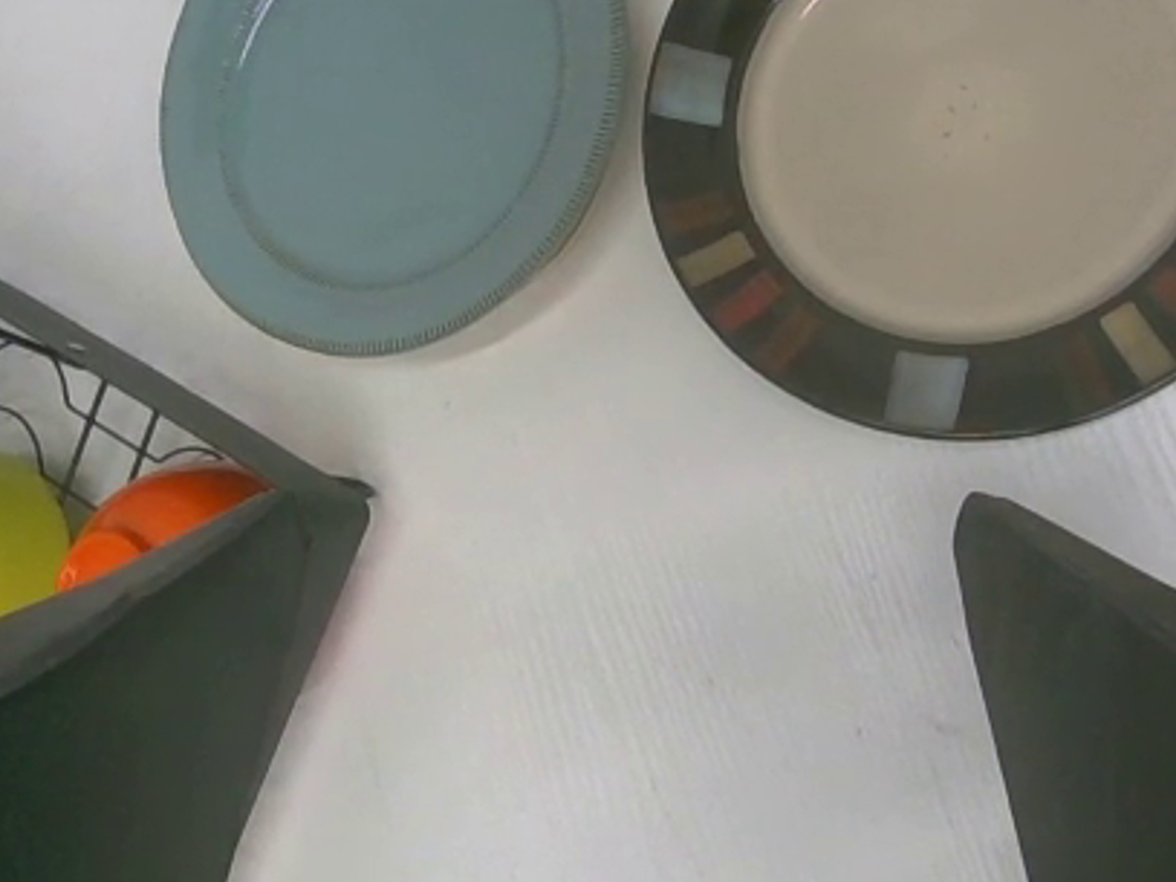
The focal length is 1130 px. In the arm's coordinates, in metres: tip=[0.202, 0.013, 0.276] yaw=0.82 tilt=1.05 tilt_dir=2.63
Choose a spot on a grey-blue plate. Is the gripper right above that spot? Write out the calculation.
Grey-blue plate: pixel (400, 67)
Where the gripper would land: (921, 522)
Error right in the image ≈ -0.204 m
Error up in the image ≈ 0.188 m
Image right, in the arm's axes = (cos(yaw), sin(yaw)) = (cos(0.82), sin(0.82)) = (0.682, 0.731)
Image up, in the arm's axes = (-sin(yaw), cos(yaw)) = (-0.731, 0.682)
Move = error right · image right + error up · image up = -0.204 · (0.682, 0.731) + 0.188 · (-0.731, 0.682) = (-0.277, -0.021) m
Target = tip + move = (0.202, 0.013) + (-0.277, -0.021) = (-0.075, -0.008) m
Distance to move = √((-0.277)² + (-0.021)²) = 0.278 m
Lined up (within 0.02 m)? 0.278 ≥ 0.02, so no
